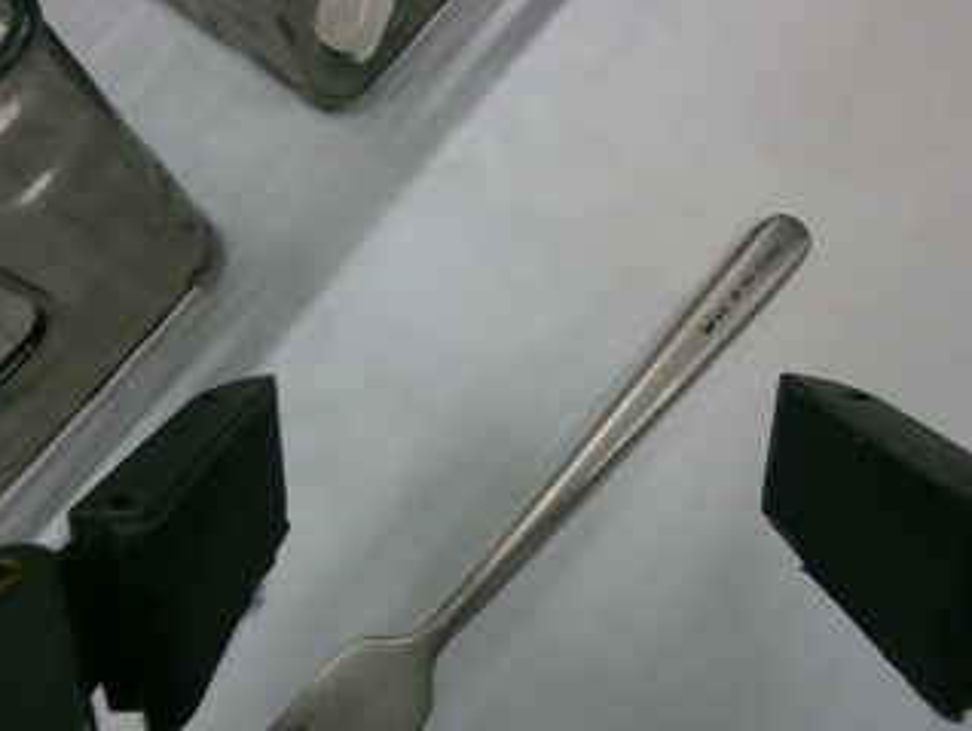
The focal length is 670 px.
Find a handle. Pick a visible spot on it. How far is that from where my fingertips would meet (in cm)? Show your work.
Where the fingertips would meet: pixel (530, 408), depth ≈ 11.4 cm
Handle: pixel (768, 255), depth ≈ 15.7 cm
Ahead = object depth - fingertip depth = 15.7 - 11.4 = 4.3 cm
Right of the fingertips ≈ 6.0 cm
Down from the fingertips ≈ -3.3 cm
Straight-line distance = sqrt(ahead^2 + right^2 + down^2) = sqrt(4.3^2 + 6.0^2 + (-3.3)^2) = 8.1 cm
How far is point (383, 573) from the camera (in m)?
0.143
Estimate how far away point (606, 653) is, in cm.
13.8
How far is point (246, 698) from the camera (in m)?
0.137
